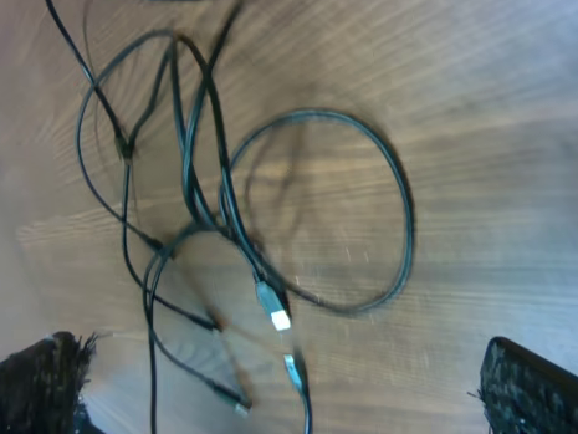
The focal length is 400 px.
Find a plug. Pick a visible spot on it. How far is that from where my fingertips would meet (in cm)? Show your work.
Where the fingertips would meet: at (287, 355), depth ≈ 9.5 cm
Plug: at (274, 302), depth ≈ 30.2 cm
Ahead = object depth - fingertip depth = 30.2 - 9.5 = 20.7 cm
Right of the fingertips ≈ -1.1 cm
Down from the fingertips ≈ 3.6 cm
Distance = √(ahead² + right² + down²) = √(20.7² + (-1.1)² + 3.6²) = 21.0 cm
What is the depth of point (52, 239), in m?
0.636
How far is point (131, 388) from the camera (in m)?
0.604
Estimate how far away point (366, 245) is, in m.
0.241
